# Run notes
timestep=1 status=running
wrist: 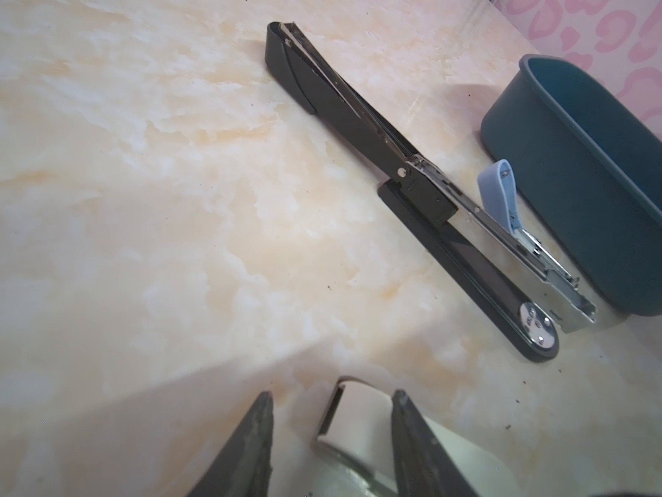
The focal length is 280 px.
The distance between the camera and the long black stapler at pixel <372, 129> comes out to 0.186 m.
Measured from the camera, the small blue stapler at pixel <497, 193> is 0.190 m away.
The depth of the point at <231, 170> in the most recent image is 0.164 m.
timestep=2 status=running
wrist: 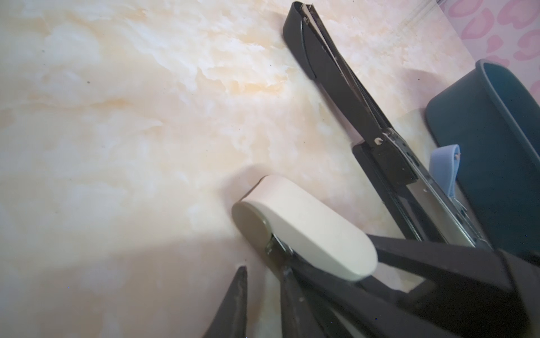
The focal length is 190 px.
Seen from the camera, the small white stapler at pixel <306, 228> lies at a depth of 0.083 m.
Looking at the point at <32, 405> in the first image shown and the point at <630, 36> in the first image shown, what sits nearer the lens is the point at <32, 405> in the first image shown.
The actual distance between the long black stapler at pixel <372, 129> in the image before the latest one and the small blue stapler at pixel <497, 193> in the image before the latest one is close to 0.095 m.
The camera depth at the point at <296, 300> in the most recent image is 0.070 m.
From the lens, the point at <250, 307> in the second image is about 0.102 m away.
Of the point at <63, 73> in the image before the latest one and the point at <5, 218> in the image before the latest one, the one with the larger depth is the point at <63, 73> in the image before the latest one.
